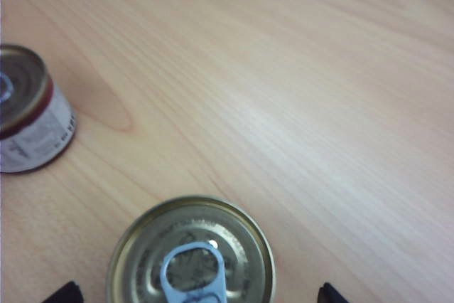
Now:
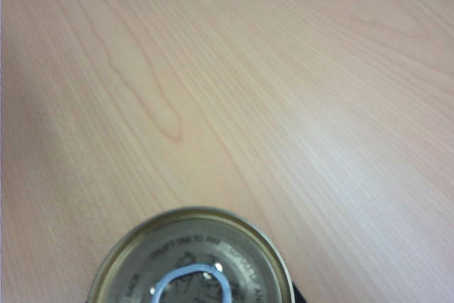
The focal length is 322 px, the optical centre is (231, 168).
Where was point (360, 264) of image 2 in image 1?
[174, 78]
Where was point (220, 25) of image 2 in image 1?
out of view
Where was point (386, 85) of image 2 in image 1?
out of view
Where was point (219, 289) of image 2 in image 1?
moved
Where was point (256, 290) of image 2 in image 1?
moved
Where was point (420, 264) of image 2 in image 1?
[222, 69]
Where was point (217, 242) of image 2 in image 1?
moved
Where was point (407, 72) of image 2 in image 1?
out of view
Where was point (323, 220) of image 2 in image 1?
[144, 56]
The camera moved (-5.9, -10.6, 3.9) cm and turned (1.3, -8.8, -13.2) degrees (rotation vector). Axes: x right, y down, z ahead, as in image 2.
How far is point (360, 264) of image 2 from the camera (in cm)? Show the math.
In image 1: (174, 78)
Lens distortion: small
With the camera's turn undone = (174, 78) rotated by (-1.3, 8.8, 13.2) degrees = (245, 82)
Disparity in y = 82 - 264 = -182 px
Pixels from centre = 82 - 168 = -86 px
Depth = (focal length * move down - pixels from centre * move ahead) / disparity = (322 * (-10.6) - (-86) * 3.9) / (-182) = (-3413.2 - (-335.4)) / (-182) = -3077.8 / (-182) = 16.9 cm
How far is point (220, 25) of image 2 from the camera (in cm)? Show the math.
In image 1: out of view, so can't triangulate
Depth ≈ 26.5 cm
